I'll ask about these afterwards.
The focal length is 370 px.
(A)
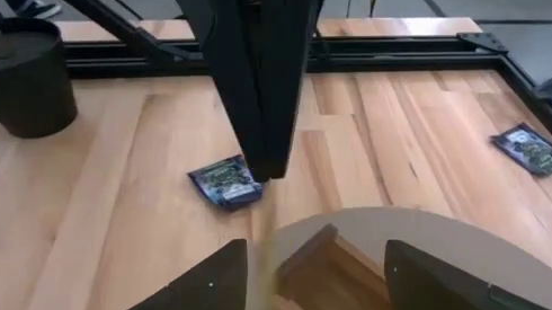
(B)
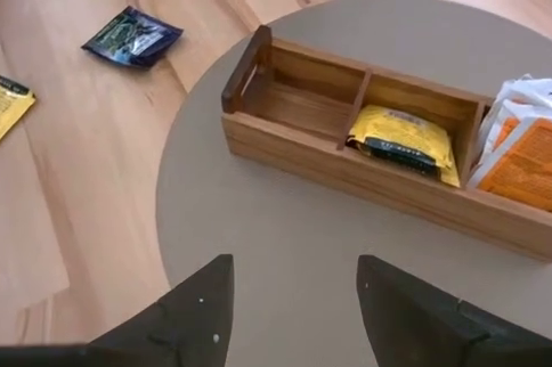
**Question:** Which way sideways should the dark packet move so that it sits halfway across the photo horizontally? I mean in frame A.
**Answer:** left

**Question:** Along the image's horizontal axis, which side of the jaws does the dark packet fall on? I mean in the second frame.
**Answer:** left

